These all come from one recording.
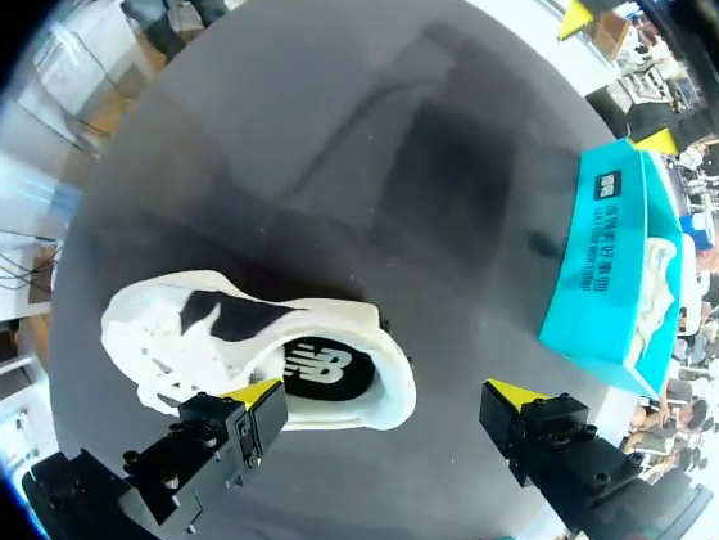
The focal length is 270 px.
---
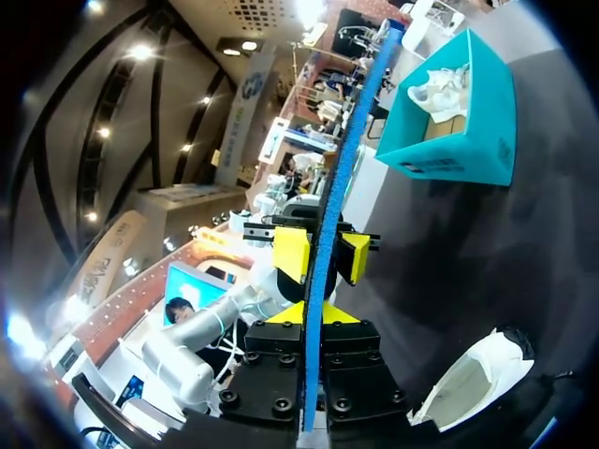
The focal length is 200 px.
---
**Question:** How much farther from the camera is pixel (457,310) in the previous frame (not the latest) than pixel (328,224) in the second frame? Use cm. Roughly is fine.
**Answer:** 21 cm.

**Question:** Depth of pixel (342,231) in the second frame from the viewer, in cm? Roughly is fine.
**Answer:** 18 cm.

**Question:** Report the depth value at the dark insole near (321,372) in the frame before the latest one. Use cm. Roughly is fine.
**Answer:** 21 cm.

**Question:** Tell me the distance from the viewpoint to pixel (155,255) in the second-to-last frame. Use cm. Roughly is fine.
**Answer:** 22 cm.

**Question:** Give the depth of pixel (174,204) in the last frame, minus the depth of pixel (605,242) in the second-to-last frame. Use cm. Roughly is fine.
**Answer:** 419 cm.

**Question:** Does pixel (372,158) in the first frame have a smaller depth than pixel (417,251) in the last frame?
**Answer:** Yes.

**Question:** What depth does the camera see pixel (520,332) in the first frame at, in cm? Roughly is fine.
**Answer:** 30 cm.

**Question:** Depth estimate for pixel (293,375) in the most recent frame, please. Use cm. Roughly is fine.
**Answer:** 6 cm.

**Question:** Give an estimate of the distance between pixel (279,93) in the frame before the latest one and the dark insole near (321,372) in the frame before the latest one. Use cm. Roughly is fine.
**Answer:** 29 cm.

